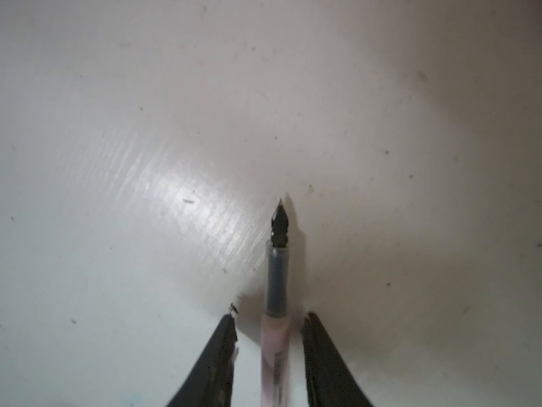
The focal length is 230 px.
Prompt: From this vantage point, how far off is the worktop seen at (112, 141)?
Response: ~8.8 centimetres

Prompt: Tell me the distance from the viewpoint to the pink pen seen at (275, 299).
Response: ~8.9 centimetres

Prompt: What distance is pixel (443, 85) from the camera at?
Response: ~7.1 centimetres

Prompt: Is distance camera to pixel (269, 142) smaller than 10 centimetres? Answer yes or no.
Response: yes

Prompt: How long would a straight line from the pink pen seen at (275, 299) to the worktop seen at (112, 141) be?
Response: ~8.6 centimetres

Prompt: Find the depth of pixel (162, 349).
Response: ~11.0 centimetres

